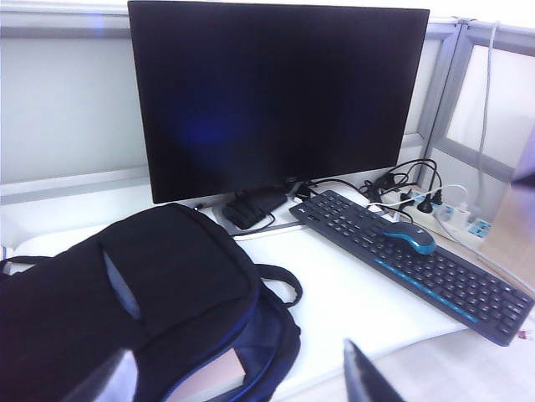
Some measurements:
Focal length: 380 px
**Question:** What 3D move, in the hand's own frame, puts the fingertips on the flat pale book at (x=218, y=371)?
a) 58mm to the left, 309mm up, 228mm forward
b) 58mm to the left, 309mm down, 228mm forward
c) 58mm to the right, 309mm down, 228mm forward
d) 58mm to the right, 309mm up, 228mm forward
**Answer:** b

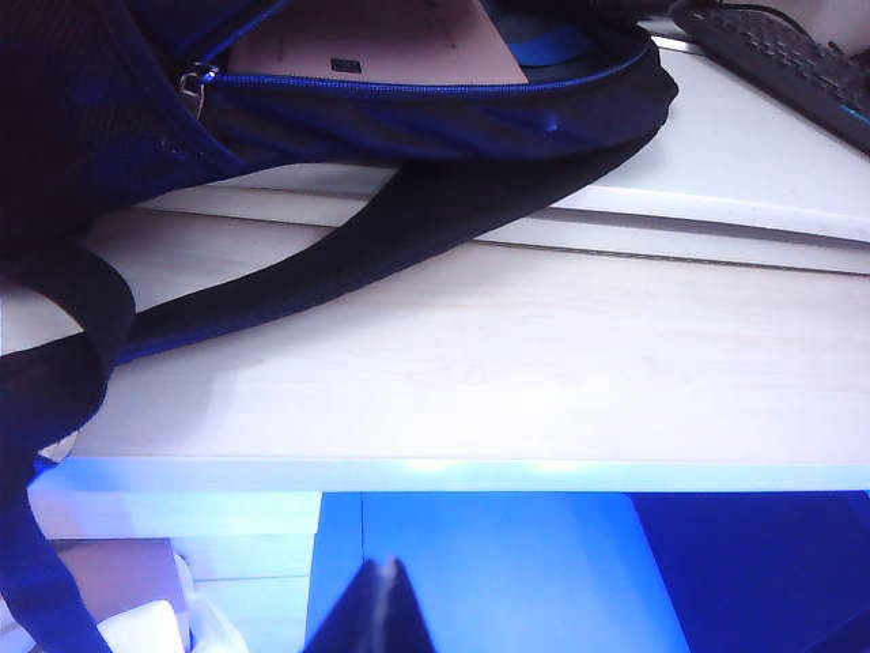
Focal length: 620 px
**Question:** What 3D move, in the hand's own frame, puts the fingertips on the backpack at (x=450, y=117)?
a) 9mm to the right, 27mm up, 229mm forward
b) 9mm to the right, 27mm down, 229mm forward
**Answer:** a

